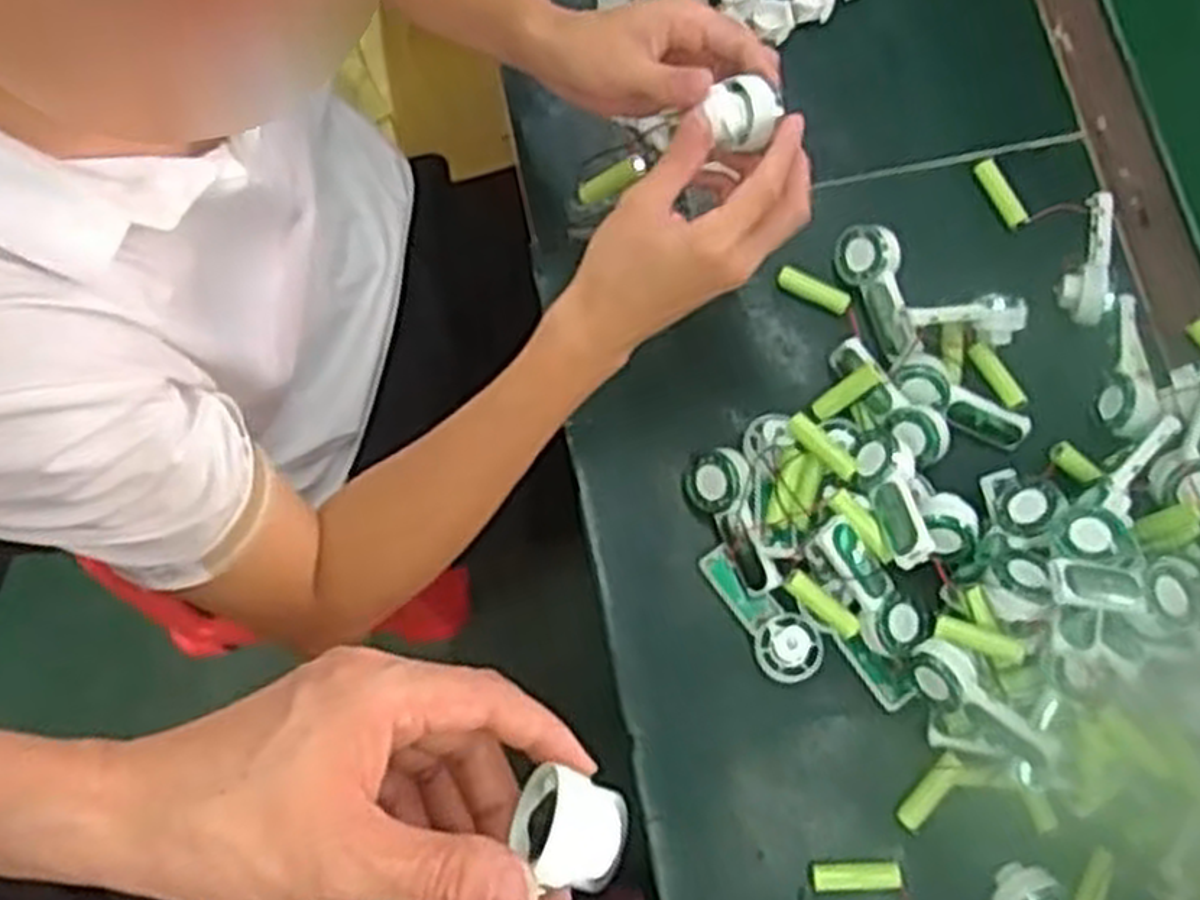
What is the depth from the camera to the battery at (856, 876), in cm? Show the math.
Opposite edges: (808, 879), (903, 876)
Real size across the line of sight ≈ 5.5 cm
Apparent size = √((903 - 808)² + (879 - 876)²) = 95 px
Focal length ≈ 1150 px
Depth = focal length · real size / apparent size = 1150 · 5.5 / 95 = 66.6 cm
